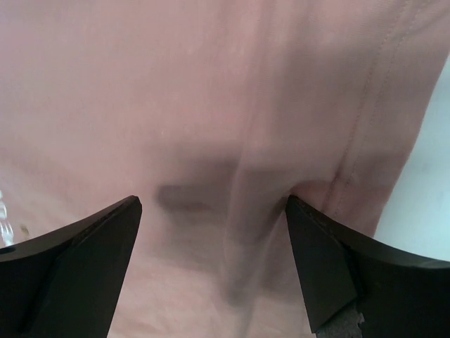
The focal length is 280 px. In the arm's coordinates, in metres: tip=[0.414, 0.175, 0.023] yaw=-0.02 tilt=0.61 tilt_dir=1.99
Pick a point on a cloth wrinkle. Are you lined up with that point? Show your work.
Cloth wrinkle: pixel (246, 232)
Going straight down, the gripper lands at: (218, 197)
Offset right in the image ≈ 0.017 m
Offset up in the image ≈ -0.018 m
Image right, in the arm's axes = (cos(yaw), sin(yaw)) = (cos(-0.02), sin(-0.02)) = (1.000, -0.020)
Image up, in the arm's axes = (-sin(yaw), cos(yaw)) = (0.020, 1.000)
Move = offset right × image right + offset up × image up = 0.017 × (1.000, -0.020) + (-0.018) × (0.020, 1.000) = (0.017, -0.018) m
New position = tip + move = (0.414, 0.175) + (0.017, -0.018) = (0.431, 0.157) m
Length of the move = √(0.017² + (-0.018)²) = 0.025 m
Lined up (within 0.02 m)? 0.025 ≥ 0.02, so no
